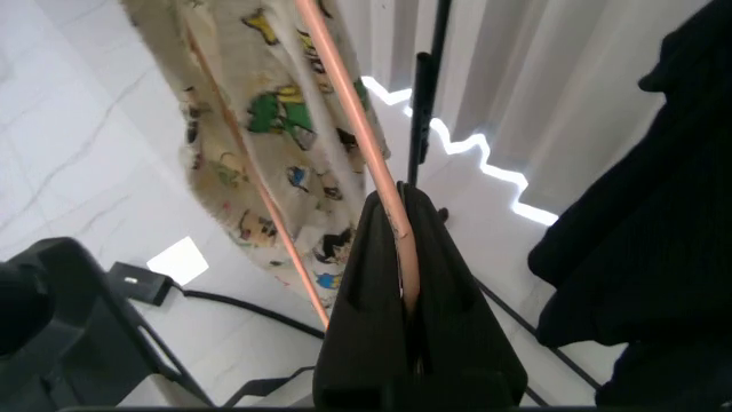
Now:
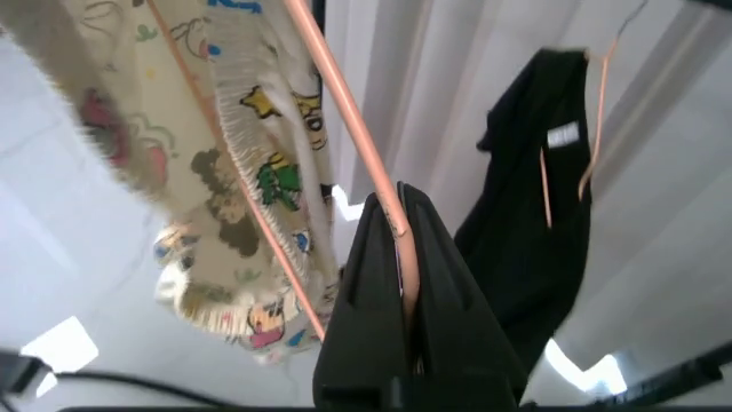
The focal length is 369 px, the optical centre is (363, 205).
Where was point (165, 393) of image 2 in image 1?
[270, 319]
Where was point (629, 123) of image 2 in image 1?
out of view
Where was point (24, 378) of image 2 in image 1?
[161, 294]
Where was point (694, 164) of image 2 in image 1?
out of view
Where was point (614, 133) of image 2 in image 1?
out of view
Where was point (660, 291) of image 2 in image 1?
out of view
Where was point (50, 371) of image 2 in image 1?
[180, 290]
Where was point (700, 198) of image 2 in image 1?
out of view
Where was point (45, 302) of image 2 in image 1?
[169, 229]
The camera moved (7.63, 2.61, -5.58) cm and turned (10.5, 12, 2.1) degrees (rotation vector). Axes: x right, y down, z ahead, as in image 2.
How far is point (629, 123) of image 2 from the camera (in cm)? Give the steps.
Match in image 1: out of view, so can't triangulate
Estimated depth ≈ 77.8 cm
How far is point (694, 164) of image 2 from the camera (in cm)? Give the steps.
Match in image 1: out of view, so can't triangulate
Estimated depth ≈ 74.4 cm
